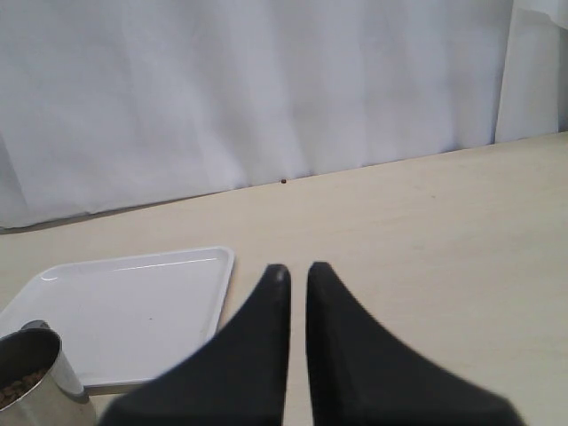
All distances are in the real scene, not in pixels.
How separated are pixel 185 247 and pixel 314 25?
1.112ft

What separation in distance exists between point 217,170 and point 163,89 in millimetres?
145

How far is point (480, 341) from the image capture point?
1.184 feet

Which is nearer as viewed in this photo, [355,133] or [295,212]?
[295,212]

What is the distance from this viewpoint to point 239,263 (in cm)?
51.9

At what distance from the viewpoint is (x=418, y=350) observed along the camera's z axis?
14.31 inches

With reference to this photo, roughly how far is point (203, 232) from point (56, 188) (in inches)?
10.14

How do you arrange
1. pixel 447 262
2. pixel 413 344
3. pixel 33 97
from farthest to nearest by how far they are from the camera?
pixel 33 97 → pixel 447 262 → pixel 413 344

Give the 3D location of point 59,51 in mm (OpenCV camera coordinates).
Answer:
(-292, -188, 577)

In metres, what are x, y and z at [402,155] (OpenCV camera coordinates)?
(0.188, -0.062, 0.690)

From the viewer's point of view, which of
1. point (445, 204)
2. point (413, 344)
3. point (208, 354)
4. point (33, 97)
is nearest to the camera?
point (208, 354)

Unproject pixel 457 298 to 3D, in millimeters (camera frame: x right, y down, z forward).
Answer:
(161, 96, 408)

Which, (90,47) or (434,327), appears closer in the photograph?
(434,327)

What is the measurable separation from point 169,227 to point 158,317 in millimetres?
193

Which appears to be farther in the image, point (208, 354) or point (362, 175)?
point (362, 175)

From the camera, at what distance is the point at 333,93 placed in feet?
2.069

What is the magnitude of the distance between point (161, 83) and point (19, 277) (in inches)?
12.40

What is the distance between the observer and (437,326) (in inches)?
15.08

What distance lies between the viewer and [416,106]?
2.135 feet

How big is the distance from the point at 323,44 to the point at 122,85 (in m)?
0.281

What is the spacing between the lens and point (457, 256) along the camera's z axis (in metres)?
0.463

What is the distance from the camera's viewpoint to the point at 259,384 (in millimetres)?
60

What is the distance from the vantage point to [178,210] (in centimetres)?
67.0
